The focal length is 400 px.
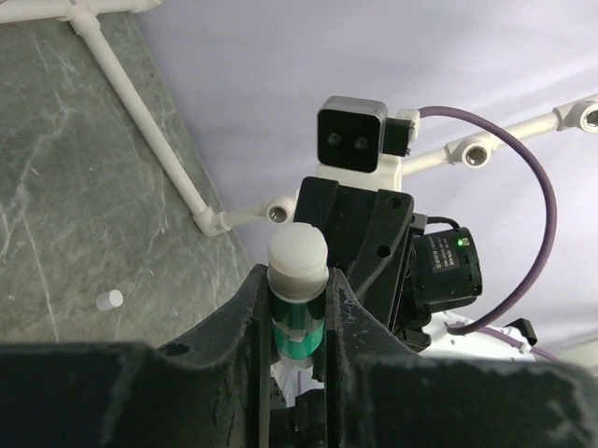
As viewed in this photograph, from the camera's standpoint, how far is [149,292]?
1.783 feet

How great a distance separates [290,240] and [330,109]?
0.505 feet

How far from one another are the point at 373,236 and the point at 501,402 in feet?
0.628

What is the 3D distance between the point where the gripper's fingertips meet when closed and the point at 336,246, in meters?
0.093

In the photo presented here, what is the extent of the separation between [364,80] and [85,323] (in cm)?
57.4

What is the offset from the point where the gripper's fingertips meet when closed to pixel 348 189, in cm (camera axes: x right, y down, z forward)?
(2.9, -4.0, 10.0)

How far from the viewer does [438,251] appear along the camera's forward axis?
30.5cm

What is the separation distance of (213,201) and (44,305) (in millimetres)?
396

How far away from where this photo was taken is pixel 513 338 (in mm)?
446

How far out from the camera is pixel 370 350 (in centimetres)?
7.6

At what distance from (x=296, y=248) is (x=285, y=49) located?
2.246 ft

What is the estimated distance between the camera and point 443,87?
701 millimetres

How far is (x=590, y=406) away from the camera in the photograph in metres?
0.030

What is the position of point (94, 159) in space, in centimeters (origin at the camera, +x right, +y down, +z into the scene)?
(-26.0, -8.3, 52.8)

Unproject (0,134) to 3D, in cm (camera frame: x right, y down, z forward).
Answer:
(-30.1, -9.0, 42.1)

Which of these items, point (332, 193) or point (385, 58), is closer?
point (332, 193)

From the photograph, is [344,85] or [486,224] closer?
[344,85]

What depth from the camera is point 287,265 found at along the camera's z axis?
113 mm

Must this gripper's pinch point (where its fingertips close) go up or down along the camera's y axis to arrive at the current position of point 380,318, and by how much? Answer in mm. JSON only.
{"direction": "down", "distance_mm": 35}

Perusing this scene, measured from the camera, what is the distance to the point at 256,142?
79.6 centimetres

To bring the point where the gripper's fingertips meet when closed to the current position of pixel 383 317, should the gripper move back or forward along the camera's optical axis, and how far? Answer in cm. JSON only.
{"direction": "forward", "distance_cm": 7.5}

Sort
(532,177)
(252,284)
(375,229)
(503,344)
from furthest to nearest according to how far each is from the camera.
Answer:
(532,177), (503,344), (375,229), (252,284)

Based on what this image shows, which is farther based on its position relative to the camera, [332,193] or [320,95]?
[320,95]

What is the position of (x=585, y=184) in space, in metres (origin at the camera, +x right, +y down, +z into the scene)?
(0.546, -0.076, 0.734)

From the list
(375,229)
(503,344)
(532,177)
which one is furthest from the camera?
(532,177)

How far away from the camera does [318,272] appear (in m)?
0.116

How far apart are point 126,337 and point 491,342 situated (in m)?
0.414
